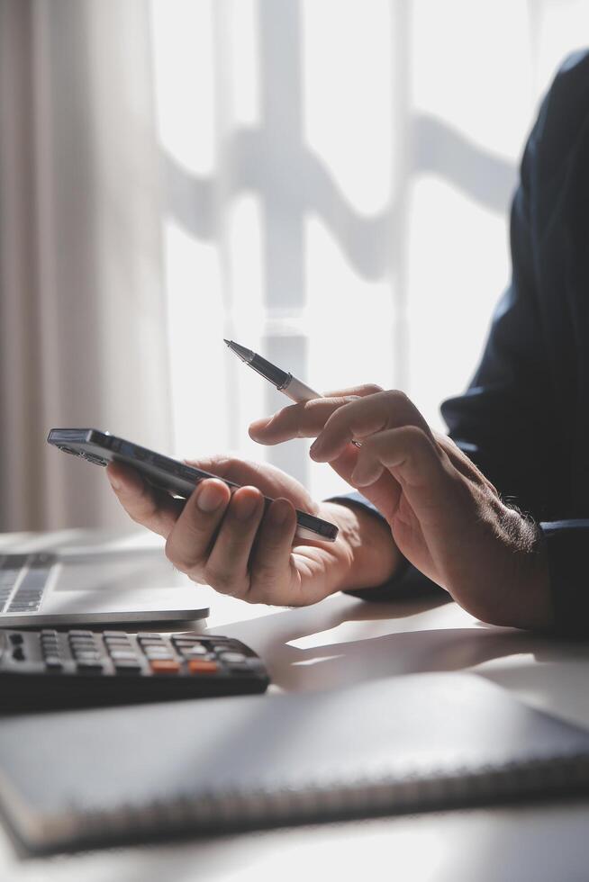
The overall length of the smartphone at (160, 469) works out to 0.134 meters.
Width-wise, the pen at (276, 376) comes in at 0.009 meters.
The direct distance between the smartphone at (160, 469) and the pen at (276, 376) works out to 0.104 meters.
